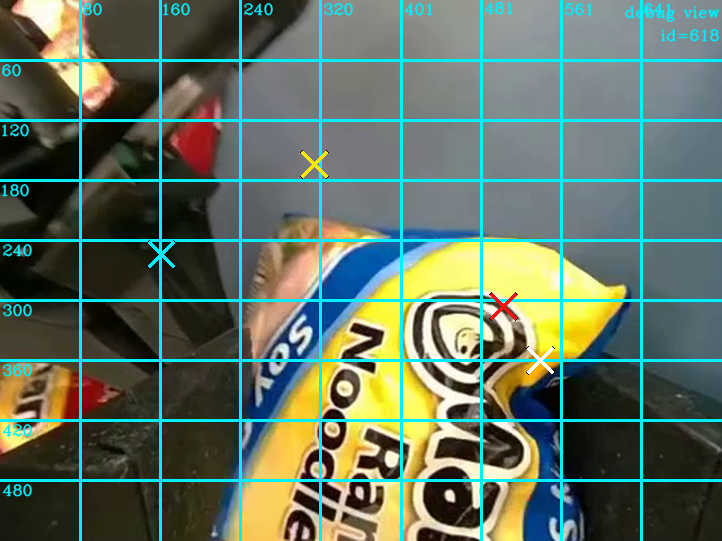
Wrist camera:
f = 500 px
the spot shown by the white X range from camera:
8.5 centimeters.
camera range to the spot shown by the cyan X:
13.5 centimeters.
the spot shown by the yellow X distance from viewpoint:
19.2 centimeters.
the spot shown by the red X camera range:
8.7 centimeters.
